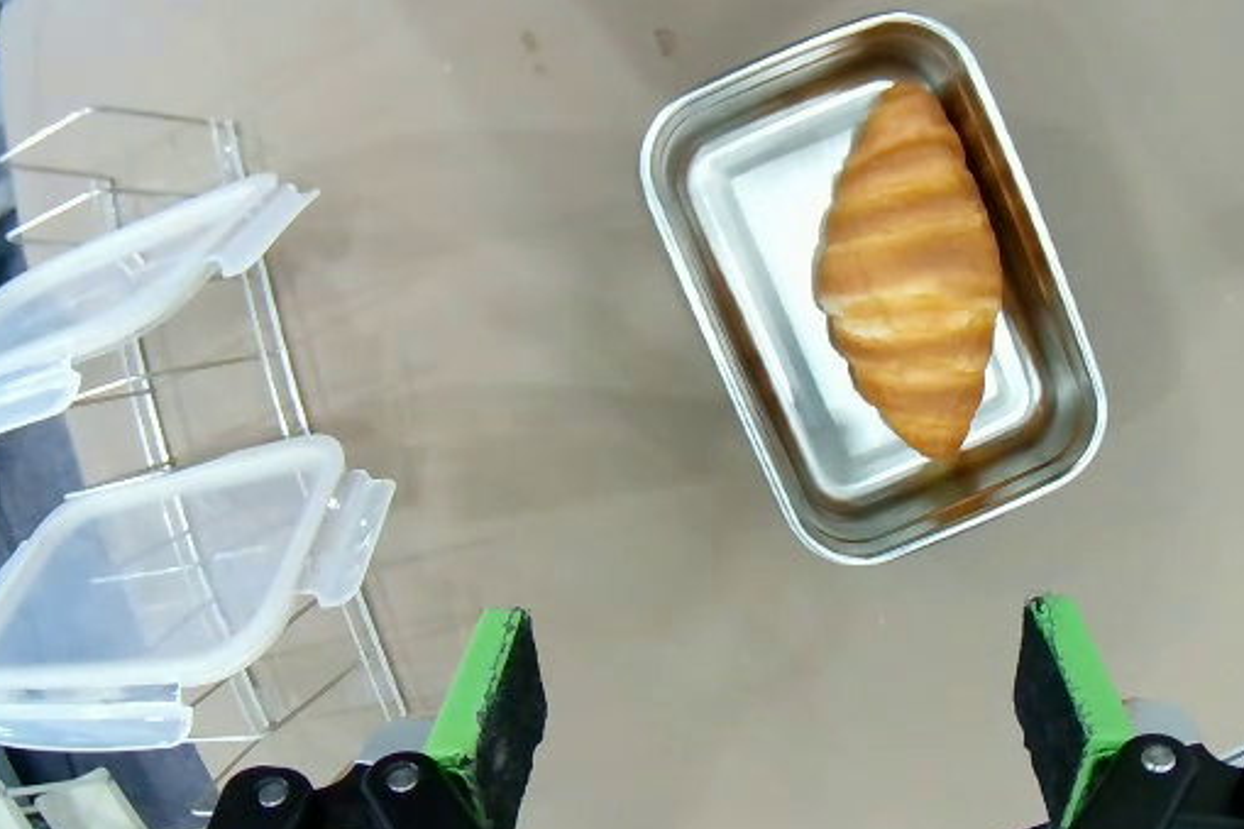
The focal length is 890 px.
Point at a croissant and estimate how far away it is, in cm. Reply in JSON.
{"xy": [910, 289], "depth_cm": 31.8}
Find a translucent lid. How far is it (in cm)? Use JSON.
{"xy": [155, 583], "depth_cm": 28.9}
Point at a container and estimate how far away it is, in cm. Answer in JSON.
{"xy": [741, 160], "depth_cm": 35.6}
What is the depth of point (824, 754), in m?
0.391
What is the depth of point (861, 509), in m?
0.365
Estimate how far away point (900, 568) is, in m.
0.379
